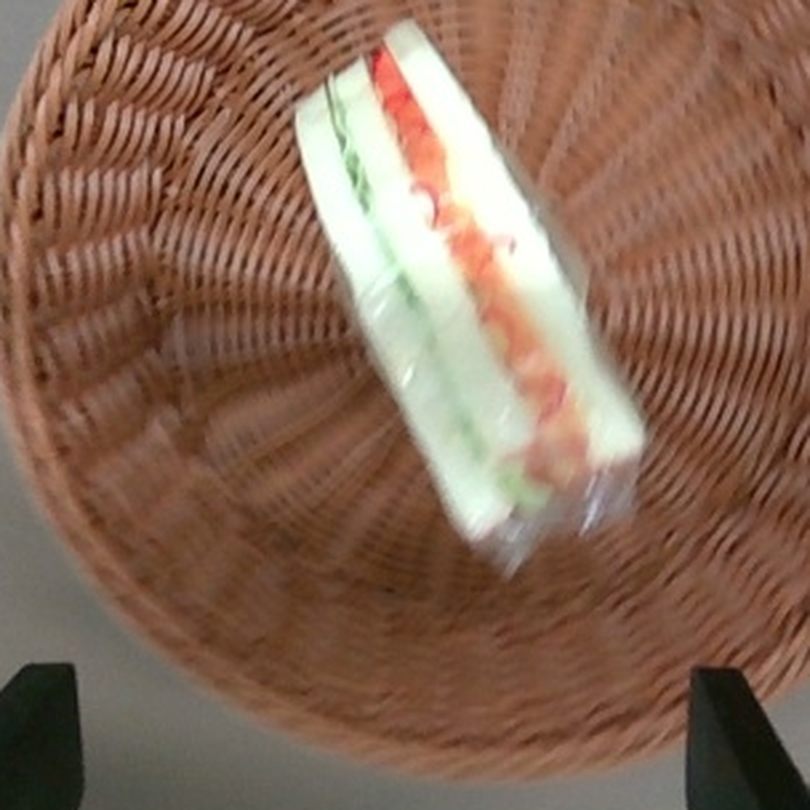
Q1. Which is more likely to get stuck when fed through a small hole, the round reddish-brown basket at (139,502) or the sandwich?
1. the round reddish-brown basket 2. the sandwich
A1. 1. the round reddish-brown basket

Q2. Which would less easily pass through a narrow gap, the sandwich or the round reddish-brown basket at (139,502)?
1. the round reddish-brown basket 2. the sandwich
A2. 1. the round reddish-brown basket

